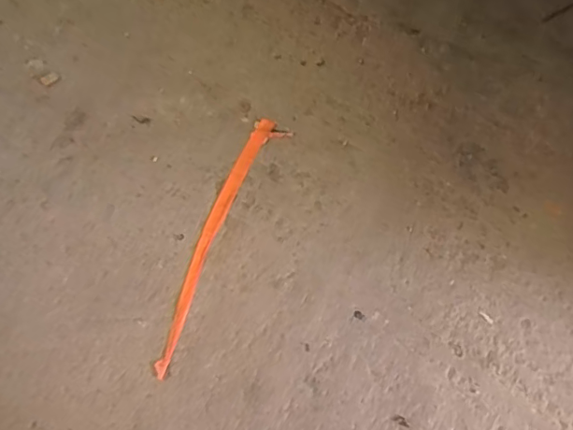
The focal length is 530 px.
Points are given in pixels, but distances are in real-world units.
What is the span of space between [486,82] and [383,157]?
180 mm

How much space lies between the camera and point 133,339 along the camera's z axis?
0.611 metres

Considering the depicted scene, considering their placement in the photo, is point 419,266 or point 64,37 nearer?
point 419,266

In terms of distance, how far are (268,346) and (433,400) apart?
0.629ft

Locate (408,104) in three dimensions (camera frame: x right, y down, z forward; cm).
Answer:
(16.3, -14.7, 70.0)

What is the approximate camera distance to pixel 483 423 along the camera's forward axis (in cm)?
57.4

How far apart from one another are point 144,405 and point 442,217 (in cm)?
40.7

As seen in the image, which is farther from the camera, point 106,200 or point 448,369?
point 106,200

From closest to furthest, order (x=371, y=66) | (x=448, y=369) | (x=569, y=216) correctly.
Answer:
(x=448, y=369) < (x=569, y=216) < (x=371, y=66)

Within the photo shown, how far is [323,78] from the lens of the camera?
2.352ft

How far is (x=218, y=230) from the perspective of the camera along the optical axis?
64.8cm

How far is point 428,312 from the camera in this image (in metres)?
0.614

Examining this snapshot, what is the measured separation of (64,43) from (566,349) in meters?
0.725

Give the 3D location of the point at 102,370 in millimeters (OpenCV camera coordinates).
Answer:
(-205, 173, 602)

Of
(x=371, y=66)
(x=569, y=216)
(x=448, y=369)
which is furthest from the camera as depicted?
(x=371, y=66)

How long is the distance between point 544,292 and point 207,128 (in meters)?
0.459

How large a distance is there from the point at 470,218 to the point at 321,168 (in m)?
0.195

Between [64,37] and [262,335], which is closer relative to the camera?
[262,335]

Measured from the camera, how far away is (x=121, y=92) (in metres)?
0.706

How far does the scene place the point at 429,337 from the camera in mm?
605

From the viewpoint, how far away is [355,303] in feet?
2.020

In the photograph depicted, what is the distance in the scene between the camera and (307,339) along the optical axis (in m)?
0.604

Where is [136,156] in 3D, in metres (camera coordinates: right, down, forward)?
(-0.188, -0.073, 0.674)
